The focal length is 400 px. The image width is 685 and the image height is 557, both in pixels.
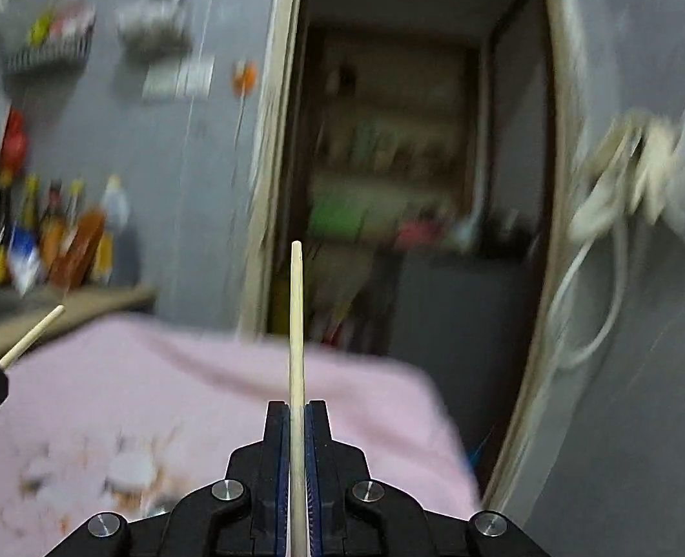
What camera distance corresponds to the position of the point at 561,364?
0.774 m

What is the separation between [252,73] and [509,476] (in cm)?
118.5

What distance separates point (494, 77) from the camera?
71.37 inches

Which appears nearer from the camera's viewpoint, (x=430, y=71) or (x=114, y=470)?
(x=114, y=470)

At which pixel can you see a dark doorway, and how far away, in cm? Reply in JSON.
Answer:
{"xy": [397, 150], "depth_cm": 210.2}

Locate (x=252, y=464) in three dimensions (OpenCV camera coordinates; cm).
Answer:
(-2.2, 4.6, 8.9)

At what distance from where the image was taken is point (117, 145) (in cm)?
81.8

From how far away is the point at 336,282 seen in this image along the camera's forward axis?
2.172m

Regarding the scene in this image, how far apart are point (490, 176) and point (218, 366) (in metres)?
1.824

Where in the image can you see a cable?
[620,268]

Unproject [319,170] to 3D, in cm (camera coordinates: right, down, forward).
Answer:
(-11.4, -58.7, 211.4)

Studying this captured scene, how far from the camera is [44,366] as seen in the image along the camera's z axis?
358 millimetres

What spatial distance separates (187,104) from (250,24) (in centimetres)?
24.7

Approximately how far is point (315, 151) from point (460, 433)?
157.8 cm

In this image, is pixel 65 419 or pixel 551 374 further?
pixel 551 374

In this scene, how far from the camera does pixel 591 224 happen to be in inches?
27.60

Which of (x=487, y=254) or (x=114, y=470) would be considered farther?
(x=487, y=254)

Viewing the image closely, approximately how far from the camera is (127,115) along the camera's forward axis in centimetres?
80.8

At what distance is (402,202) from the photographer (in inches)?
84.12
